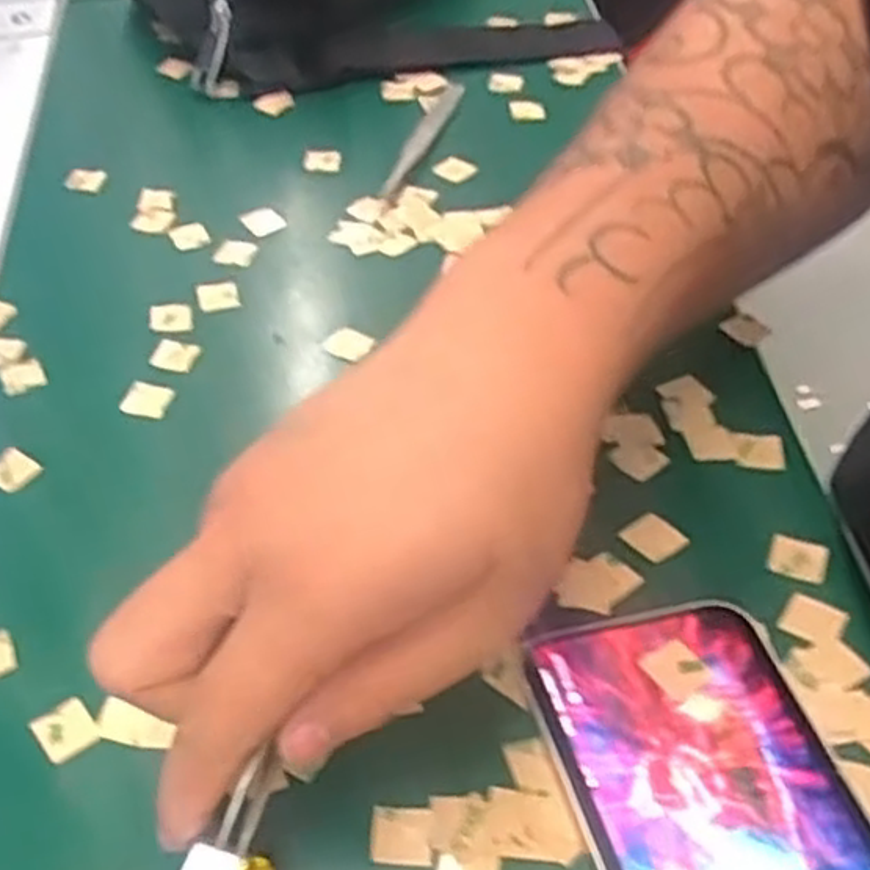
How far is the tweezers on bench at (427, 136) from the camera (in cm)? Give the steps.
Edges: (459, 83), (383, 203)
Actual size ≈ 6.6 cm
Size in the image = sqrt((459 - 383)^2 + (203 - 83)^2) = 142 px
Focal length ≈ 1020 px
Depth = focal length * actual size / size in the image = 1020 * 6.6 / 142 = 47.4 cm
